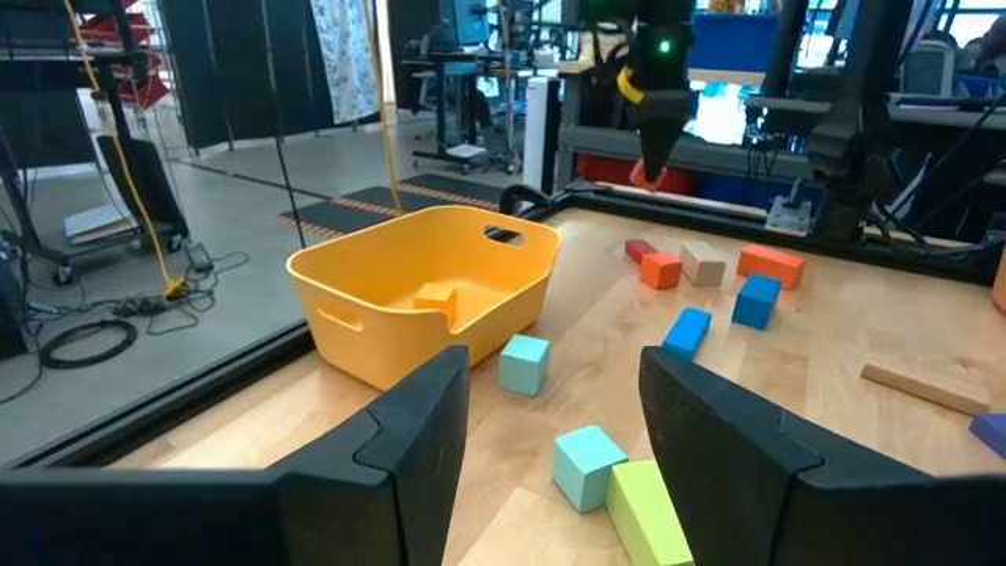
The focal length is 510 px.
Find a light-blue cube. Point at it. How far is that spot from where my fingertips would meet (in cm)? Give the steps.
Where the fingertips would meet: at (554, 377), depth ≈ 11.0 cm
Light-blue cube: at (588, 453), depth ≈ 27.7 cm
Forward = object depth - fingertip depth = 27.7 - 11.0 = 16.7 cm
Right of the fingertips ≈ 3.4 cm
Down from the fingertips ≈ 7.1 cm
Distance = sqrt(forward^2 + right^2 + down^2) = sqrt(16.7^2 + 3.4^2 + 7.1^2) = 18.5 cm
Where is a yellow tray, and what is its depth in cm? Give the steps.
Position in the image: (362, 274)
Edge pixels: (311, 329), (557, 253)
Size in the image = sqrt((557 - 311)^2 + (329 - 253)^2) = 257 px
Physical size ≈ 20.9 cm
Distance = focal length * physical size / size in the image = 510 * 20.9 / 257 = 41.5 cm
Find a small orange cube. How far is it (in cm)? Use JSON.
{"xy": [437, 296], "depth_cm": 48.5}
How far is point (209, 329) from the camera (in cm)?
214.2
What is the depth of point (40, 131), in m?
3.127
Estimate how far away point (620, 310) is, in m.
0.493
